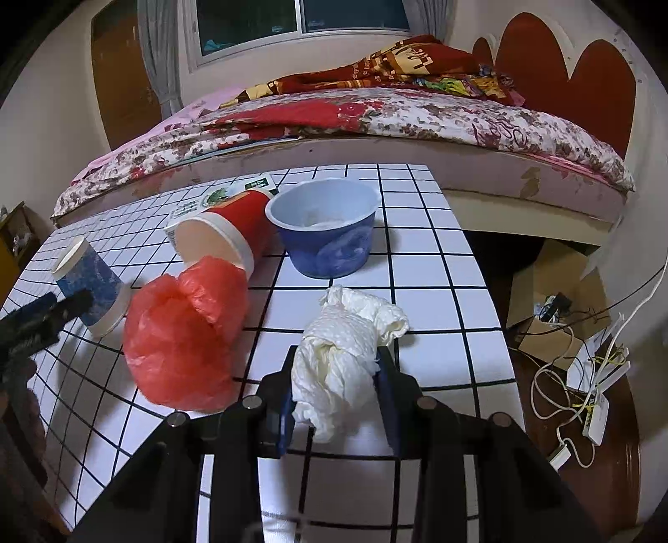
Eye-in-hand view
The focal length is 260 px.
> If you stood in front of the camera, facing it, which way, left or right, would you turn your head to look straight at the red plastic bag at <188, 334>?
Right.
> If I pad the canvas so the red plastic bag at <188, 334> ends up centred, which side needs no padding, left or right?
Right.
